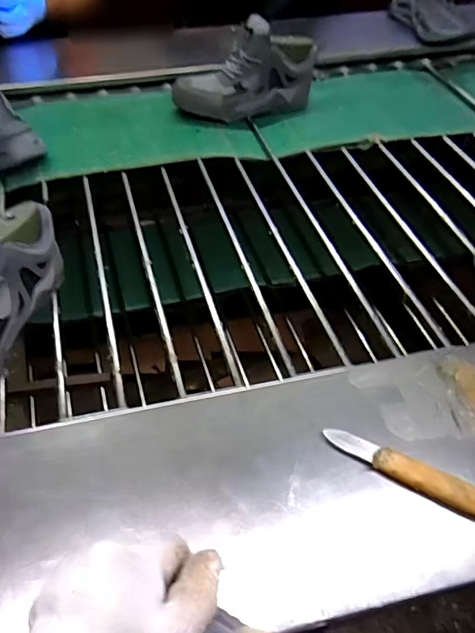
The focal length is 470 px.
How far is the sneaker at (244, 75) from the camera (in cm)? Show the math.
Edges: (173, 83), (311, 82)
Real size across the view ≈ 26.8 cm
Size in pixels = √((311 - 173)² + (83 - 82)²) = 138 px
Depth = focal length × real size / size in pixels = 470 × 26.8 / 138 = 91.3 cm
